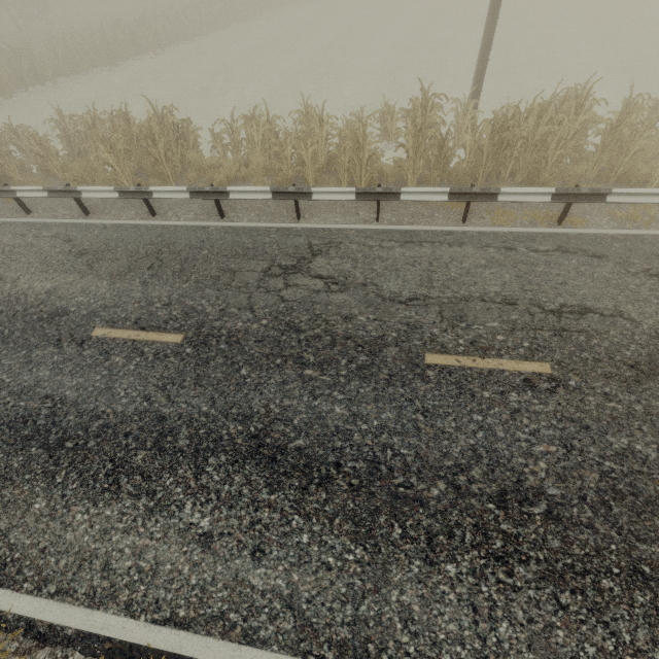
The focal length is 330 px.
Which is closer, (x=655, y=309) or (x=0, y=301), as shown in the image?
(x=655, y=309)

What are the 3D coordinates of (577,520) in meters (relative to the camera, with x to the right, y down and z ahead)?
(2.73, 2.11, 3.64)

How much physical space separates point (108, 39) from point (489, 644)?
3441cm

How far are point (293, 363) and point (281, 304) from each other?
137 cm

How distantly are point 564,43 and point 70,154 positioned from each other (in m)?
25.4

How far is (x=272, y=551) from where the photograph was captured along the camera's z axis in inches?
146

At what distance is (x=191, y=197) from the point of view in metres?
7.94

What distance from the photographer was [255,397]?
4.88 metres

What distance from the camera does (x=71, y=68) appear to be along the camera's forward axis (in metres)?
21.5

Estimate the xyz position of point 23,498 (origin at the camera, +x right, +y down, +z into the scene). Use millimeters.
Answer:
(-3995, 2209, 4297)

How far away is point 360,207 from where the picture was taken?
841 centimetres

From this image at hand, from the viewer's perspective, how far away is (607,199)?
6473 mm

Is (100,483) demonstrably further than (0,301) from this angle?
No

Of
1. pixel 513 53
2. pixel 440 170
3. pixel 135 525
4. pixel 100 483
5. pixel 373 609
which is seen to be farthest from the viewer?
pixel 513 53

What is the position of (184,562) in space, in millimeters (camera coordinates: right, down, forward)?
(-1636, 2638, 3727)

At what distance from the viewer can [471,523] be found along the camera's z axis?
3.71 m

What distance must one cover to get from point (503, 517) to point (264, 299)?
191 inches

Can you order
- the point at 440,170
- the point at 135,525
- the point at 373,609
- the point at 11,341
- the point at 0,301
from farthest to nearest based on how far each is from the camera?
the point at 440,170 → the point at 0,301 → the point at 11,341 → the point at 135,525 → the point at 373,609

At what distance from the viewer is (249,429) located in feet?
15.0

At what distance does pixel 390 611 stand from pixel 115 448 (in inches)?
157

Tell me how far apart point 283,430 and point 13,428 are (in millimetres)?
4095

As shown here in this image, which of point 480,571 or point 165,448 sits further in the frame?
point 165,448

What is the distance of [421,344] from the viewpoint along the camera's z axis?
17.2 ft
